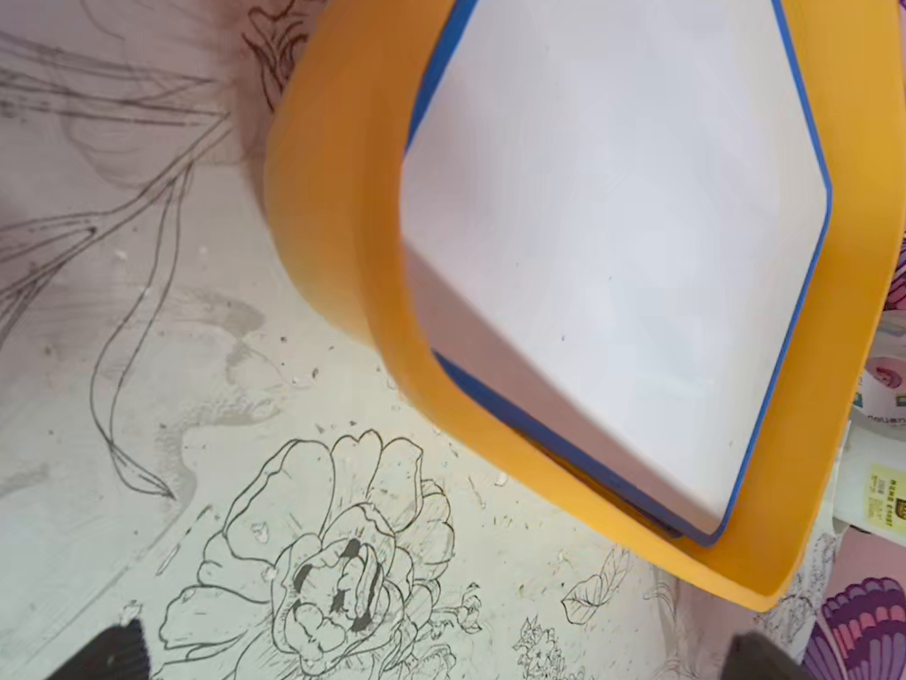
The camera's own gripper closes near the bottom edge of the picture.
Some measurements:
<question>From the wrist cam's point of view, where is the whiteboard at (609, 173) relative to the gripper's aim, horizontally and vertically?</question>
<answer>Right 2.3 in and up 1.6 in.</answer>
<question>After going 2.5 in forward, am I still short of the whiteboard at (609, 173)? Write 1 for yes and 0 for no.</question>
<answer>1</answer>
